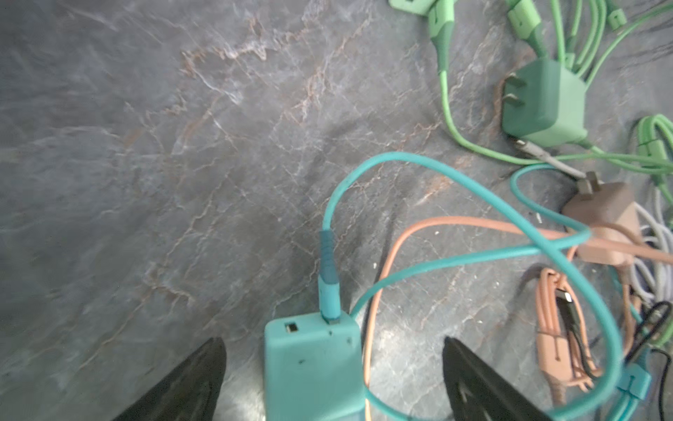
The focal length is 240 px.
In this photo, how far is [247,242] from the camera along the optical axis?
0.366ft

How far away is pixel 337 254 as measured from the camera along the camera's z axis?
4.97 inches

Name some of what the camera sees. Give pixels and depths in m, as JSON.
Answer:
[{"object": "teal plug", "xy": [312, 367], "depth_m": 0.091}, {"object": "pink plug", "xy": [604, 215], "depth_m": 0.169}]

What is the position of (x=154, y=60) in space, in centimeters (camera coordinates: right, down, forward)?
(-7.9, -6.2, 10.3)

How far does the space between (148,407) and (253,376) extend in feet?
0.180

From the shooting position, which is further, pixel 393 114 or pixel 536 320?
pixel 536 320

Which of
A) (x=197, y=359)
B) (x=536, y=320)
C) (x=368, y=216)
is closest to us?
(x=197, y=359)

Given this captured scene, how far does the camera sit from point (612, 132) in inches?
8.75

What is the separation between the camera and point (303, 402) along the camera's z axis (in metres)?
0.089

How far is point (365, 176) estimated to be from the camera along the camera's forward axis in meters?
0.134

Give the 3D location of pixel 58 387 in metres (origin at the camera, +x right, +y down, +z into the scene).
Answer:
(-0.104, 0.062, 0.088)

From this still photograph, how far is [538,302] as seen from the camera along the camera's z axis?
17.1 cm

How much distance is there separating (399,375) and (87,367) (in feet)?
0.480

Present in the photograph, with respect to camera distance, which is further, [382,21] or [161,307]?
[382,21]

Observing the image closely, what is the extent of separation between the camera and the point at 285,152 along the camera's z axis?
0.393ft

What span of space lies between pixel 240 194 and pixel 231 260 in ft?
0.096

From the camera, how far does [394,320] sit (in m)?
0.138

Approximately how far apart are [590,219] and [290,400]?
23.0 centimetres
